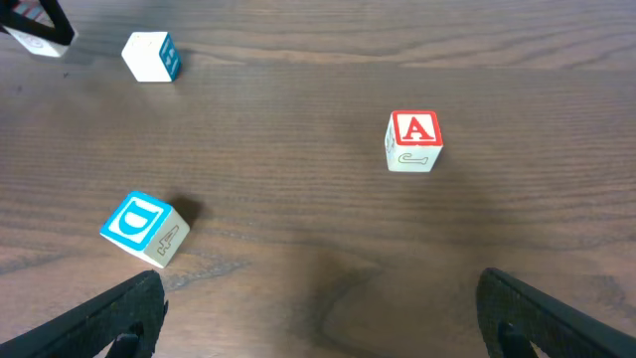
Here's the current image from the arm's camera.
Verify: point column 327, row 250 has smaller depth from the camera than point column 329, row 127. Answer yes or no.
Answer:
yes
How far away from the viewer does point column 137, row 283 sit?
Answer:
8.2 centimetres
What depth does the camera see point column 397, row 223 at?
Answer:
20.5 centimetres
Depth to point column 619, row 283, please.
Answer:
18.3 centimetres
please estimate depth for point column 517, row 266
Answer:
19.0 centimetres
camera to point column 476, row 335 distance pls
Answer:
17.1 centimetres
